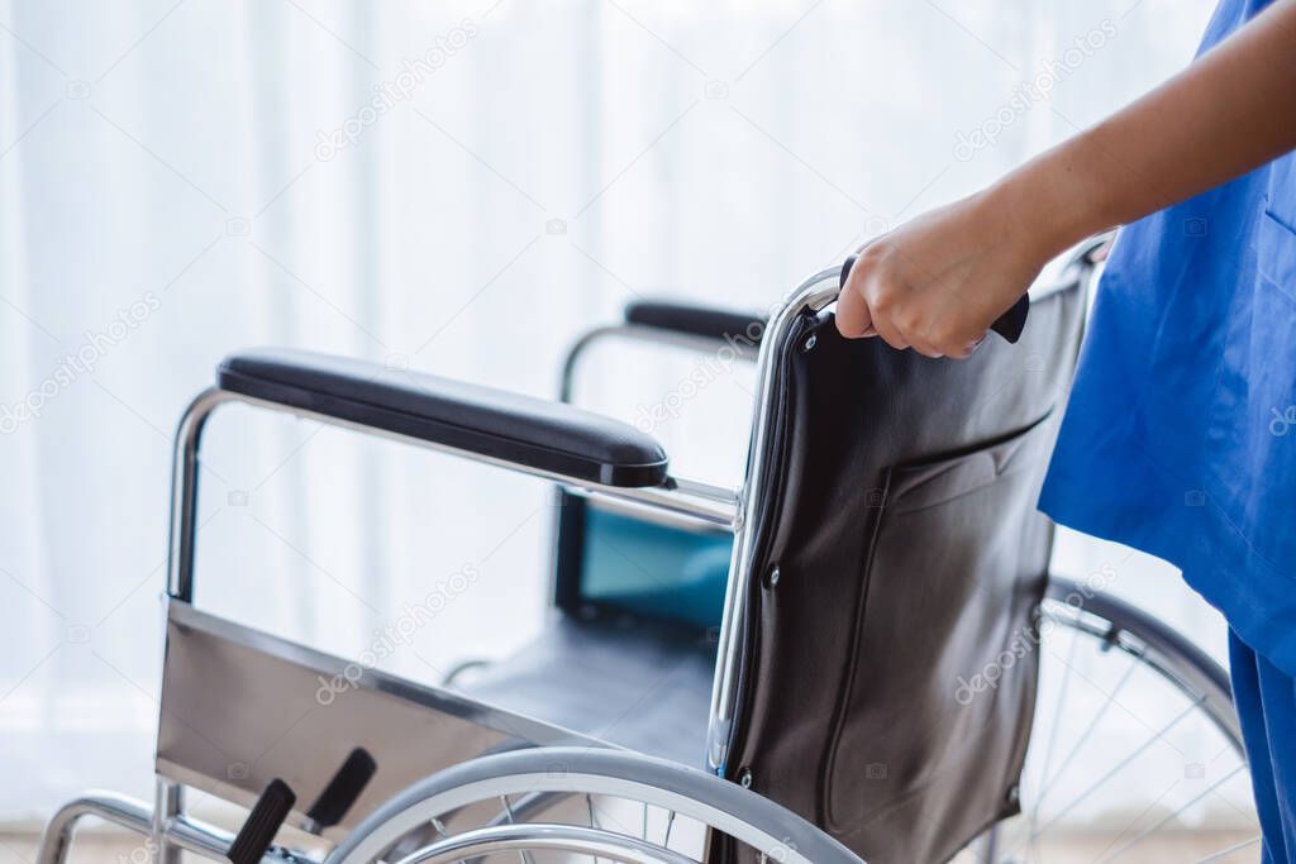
Question: Based on this photo, what's the distance between the wheelchair side panel at <309, 717> and the padded armrest at <449, 415> (metres)?
Answer: They're about 0.29 meters apart.

Question: How about the padded armrest at <449, 415>, does it exceed 0.02 meters across? Answer yes or no.
Answer: Yes.

Question: how long the black hand grip at <1000, 324> is (metres)?
Answer: I'd guess 0.11 meters.

Question: How wide is the black hand grip at <1000, 324>, so I know how far to open the claw (metres)?
Answer: About 0.03 meters across.

Question: depth of the black hand grip at <1000, 324>
[metres]
Answer: 1.11 meters from the camera.

